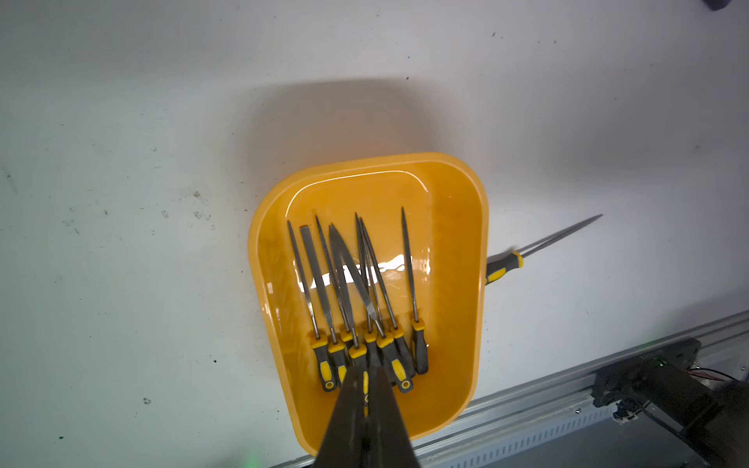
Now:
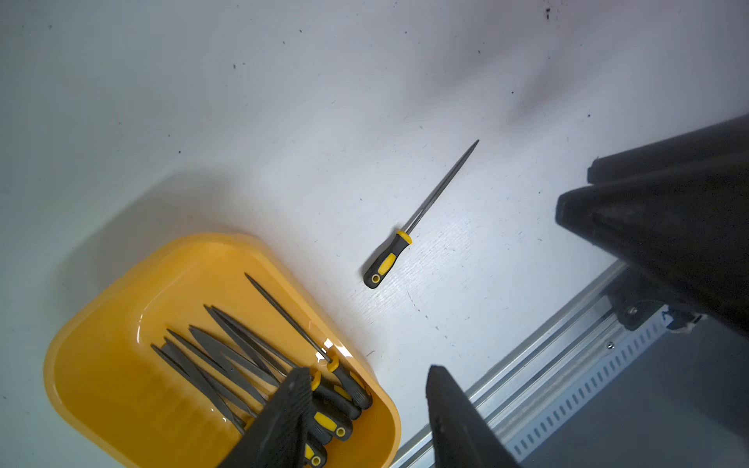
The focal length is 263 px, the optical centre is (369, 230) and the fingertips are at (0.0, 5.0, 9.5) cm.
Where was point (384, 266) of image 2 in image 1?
[495, 275]
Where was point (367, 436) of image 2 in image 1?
[416, 397]
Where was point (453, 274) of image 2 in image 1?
[523, 306]
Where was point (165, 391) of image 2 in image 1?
[284, 272]
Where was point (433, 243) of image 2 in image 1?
[527, 275]
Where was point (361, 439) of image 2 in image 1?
[413, 398]
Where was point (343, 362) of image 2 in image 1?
[425, 329]
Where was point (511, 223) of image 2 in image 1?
[580, 289]
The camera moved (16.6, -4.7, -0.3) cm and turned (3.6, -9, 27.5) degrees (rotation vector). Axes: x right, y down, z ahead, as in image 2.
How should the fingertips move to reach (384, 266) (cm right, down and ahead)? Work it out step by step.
Match in image 1: (495, 275)
Lens distortion: small
With the camera's turn undone = (495, 275) rotated by (-3.6, 9, -27.5) degrees = (562, 216)
Shift in x = 562 − 384 = 178 px
Pixels from centre = 562 − 369 = 193 px
Depth = (focal length × move right − pixels from centre × move ahead) ÷ shift = (263 × 16.6 − 193 × (-0.3)) ÷ 178 = (4365.8 − (-57.9)) ÷ 178 = 4423.7 ÷ 178 = 24.9 cm
Right of the camera ≈ 1.4 cm
Down from the camera ≈ 3.1 cm
From the fingertips = (right, down, depth) − fingertips = (1.4, 3.1, 24.9) − (0.0, 5.0, 9.5) = (1.4, -1.9, 15.4) cm
Between the fingers? no
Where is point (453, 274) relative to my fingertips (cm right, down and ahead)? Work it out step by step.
Match in image 1: (523, 306)
Lens distortion: small
With the camera's turn undone = (523, 306) rotated by (-3.6, 9, -27.5) degrees = (611, 232)
Shift in x = 611 − 453 = 158 px
Pixels from centre = 611 − 369 = 242 px
Depth = (focal length × move right − pixels from centre × move ahead) ÷ shift = (263 × 16.6 − 242 × (-0.3)) ÷ 158 = (4365.8 − (-72.6)) ÷ 158 = 4438.4 ÷ 158 = 28.1 cm
Right of the camera ≈ 9.0 cm
Down from the camera ≈ 4.4 cm
From the fingertips = (right, down, depth) − fingertips = (9.0, 4.4, 28.1) − (0.0, 5.0, 9.5) = (9.0, -0.6, 18.6) cm
Between the fingers? no
